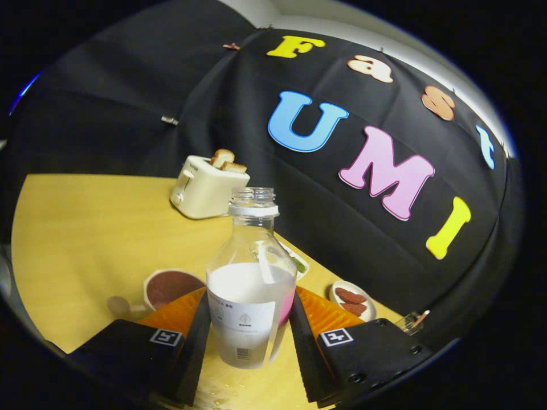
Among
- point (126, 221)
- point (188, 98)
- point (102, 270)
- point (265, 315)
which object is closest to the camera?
point (265, 315)

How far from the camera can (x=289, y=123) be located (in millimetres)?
763

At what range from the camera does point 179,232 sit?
0.412 meters

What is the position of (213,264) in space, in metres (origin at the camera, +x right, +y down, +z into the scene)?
(-0.036, 0.042, 0.106)

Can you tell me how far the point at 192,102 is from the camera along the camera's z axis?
0.867m

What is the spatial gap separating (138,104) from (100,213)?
0.749 m

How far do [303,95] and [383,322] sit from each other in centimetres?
93.7

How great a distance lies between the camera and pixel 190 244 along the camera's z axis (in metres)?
0.392

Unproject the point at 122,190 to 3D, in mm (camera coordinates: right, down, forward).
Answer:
(-477, -60, 454)

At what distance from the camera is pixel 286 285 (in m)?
0.101

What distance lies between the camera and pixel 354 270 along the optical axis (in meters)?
0.688

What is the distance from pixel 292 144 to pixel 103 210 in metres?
0.736

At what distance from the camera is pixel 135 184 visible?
0.533 m

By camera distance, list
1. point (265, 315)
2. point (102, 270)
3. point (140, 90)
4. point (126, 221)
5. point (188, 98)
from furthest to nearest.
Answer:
point (188, 98) → point (140, 90) → point (126, 221) → point (102, 270) → point (265, 315)

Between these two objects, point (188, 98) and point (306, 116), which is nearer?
point (306, 116)

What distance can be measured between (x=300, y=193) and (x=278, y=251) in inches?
26.18

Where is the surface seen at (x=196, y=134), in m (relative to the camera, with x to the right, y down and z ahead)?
(-0.422, -0.461, 0.919)

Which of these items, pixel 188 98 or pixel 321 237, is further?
pixel 188 98

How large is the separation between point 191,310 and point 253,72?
119.0 cm

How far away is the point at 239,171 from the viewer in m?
0.561

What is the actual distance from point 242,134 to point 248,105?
0.641ft

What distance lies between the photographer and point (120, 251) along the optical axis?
0.259 metres

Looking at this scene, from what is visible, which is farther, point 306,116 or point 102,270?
point 306,116
